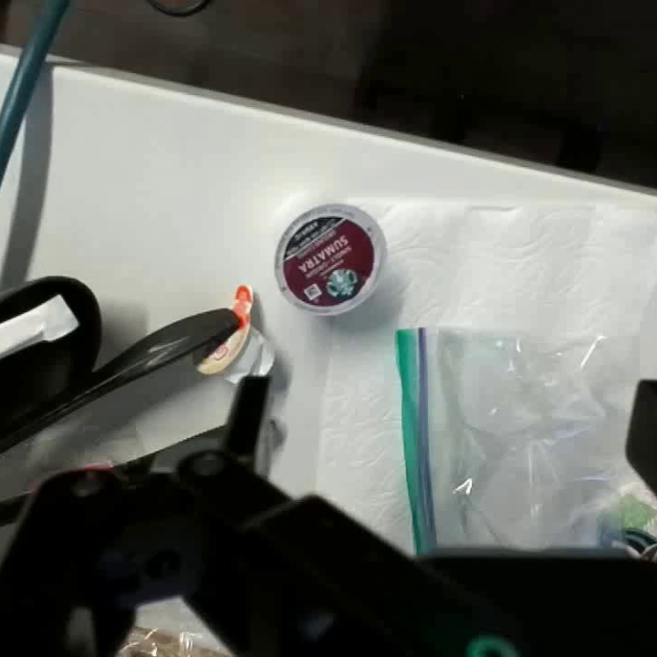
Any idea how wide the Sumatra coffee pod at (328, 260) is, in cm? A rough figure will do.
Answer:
5 cm
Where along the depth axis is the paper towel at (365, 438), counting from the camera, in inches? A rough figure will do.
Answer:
15 in
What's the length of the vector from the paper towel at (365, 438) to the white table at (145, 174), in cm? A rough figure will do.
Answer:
19 cm
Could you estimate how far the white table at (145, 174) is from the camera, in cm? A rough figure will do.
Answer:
30 cm
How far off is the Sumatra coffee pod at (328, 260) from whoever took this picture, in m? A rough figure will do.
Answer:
0.29 m
